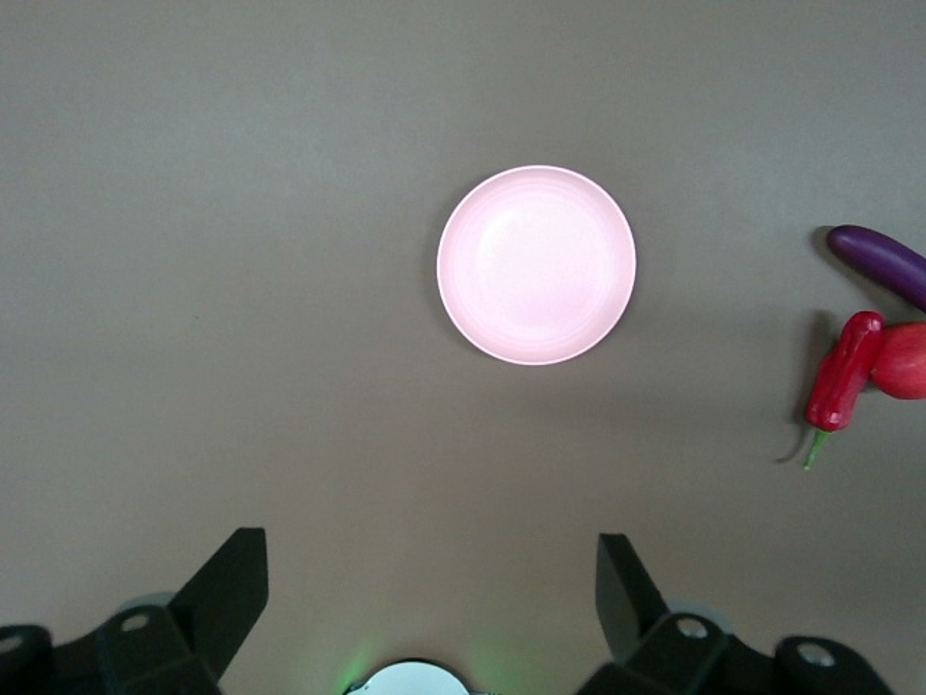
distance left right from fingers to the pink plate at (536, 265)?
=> 8.0 centimetres right.
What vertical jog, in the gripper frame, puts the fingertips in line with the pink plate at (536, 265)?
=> 11.6 centimetres up.
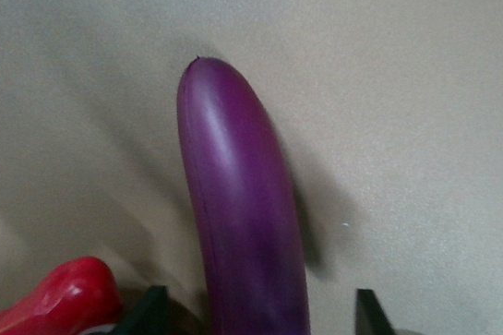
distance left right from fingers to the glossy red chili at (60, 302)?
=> 6.4 centimetres left.
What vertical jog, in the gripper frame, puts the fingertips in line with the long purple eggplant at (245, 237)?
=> 4.6 centimetres up.
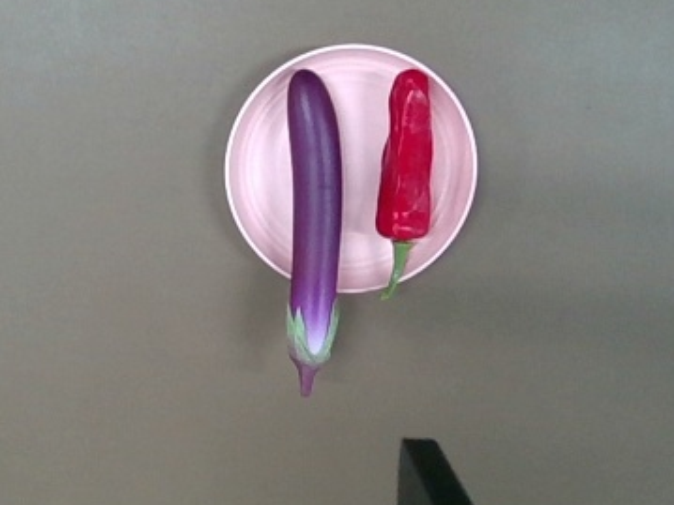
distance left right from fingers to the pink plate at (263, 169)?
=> 3.6 centimetres right.
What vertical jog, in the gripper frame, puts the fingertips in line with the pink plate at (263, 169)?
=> 5.3 centimetres up.
